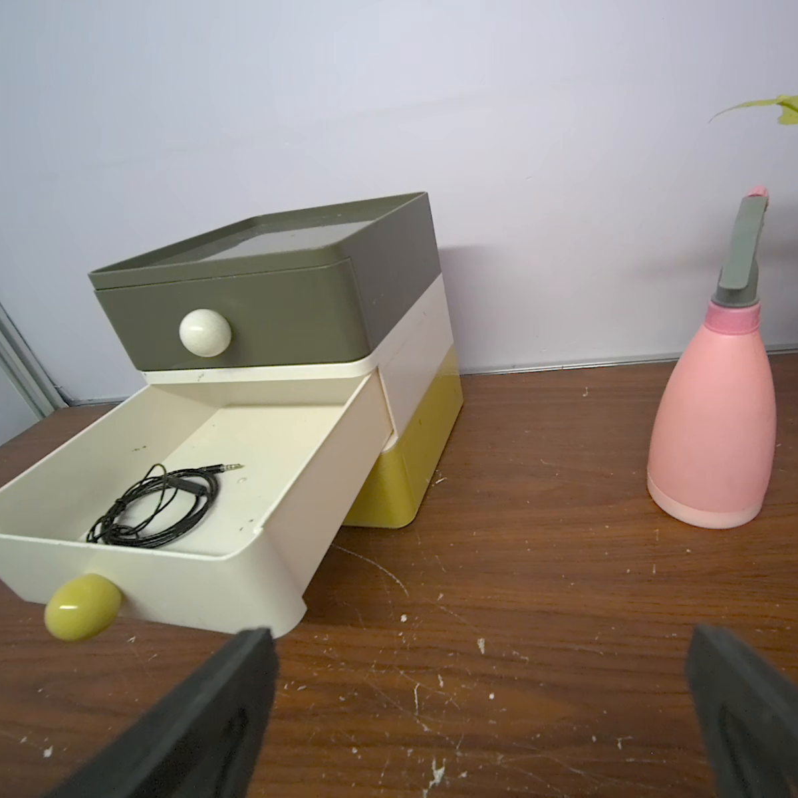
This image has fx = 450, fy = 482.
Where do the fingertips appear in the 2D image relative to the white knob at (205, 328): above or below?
The fingertips appear below the white knob at (205, 328) in the 2D image.
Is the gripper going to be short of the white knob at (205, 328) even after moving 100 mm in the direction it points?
Yes
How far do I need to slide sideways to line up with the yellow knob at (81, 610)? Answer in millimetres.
That's 192 mm to the left.
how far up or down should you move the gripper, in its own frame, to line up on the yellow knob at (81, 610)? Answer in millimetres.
The gripper should go 98 mm down.
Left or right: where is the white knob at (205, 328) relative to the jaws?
Going by the photo, left.
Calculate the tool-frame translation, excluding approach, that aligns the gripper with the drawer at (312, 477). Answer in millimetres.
Move the gripper 88 mm to the left and 60 mm down.
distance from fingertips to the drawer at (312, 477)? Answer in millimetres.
About 179 mm straight-line.
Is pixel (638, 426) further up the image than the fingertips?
Yes.
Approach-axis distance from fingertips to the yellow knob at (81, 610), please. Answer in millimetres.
91 mm ahead.
